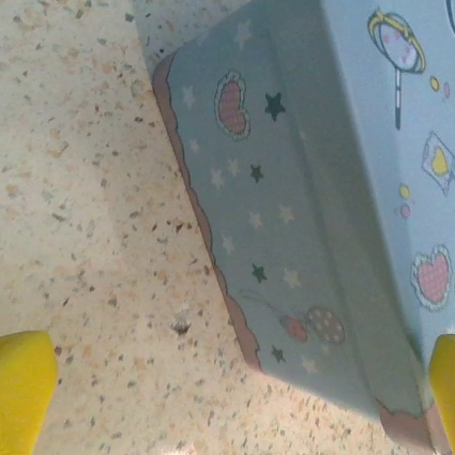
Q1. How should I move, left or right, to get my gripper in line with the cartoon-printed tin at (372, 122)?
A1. Right.

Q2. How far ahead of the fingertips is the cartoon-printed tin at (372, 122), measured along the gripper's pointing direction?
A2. 1.7 cm.

